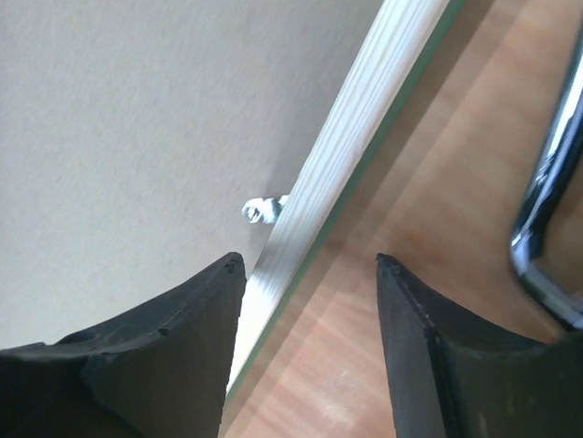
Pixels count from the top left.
**Let me know the depth of point (30, 326).
A) 13 centimetres
B) 29 centimetres
C) 6 centimetres**
B)

**Measure point (426, 94) to point (372, 192), straight line.
A) 8 centimetres
B) 4 centimetres**
B)

**How much farther away does point (372, 192) sit than point (500, 425)?
A) 9 centimetres
B) 17 centimetres
C) 34 centimetres
D) 66 centimetres**
A)

